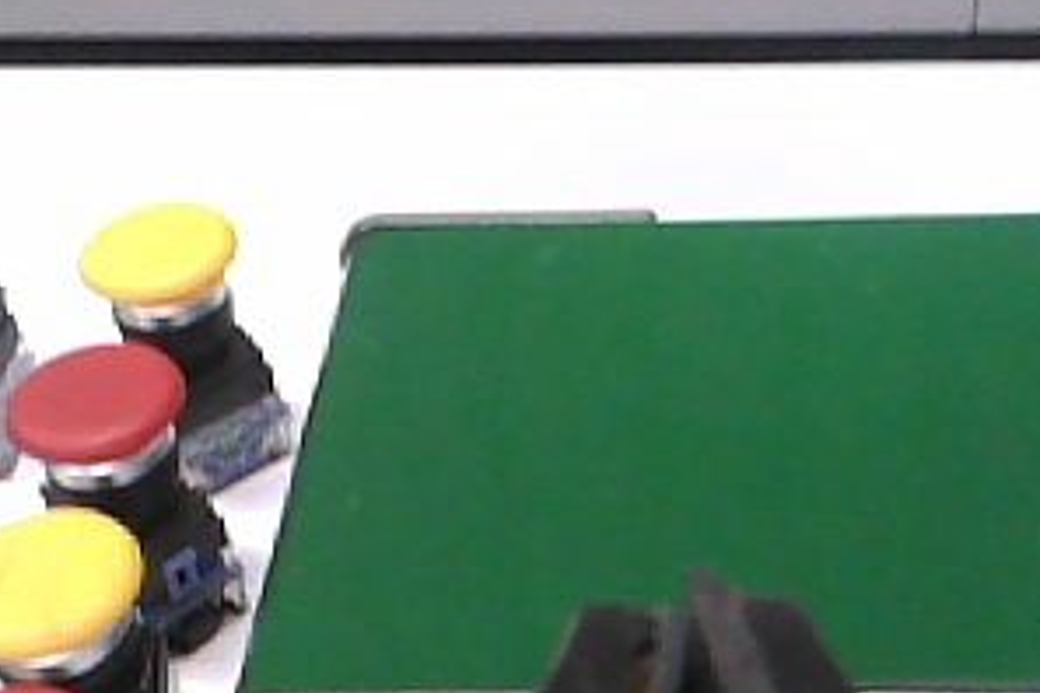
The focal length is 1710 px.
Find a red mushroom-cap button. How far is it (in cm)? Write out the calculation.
Location: (99, 400)
Opposite edges: (7, 411), (185, 396)
Apparent size = sqrt((185 - 7)^2 + (411 - 396)^2) = 179 px
Actual size: about 3.8 cm
Distance from the camera = focal length * actual size / apparent size = 1710 * 3.8 / 179 = 36.3 cm
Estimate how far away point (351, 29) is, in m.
0.627
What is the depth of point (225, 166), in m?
0.581
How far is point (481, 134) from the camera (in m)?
0.590
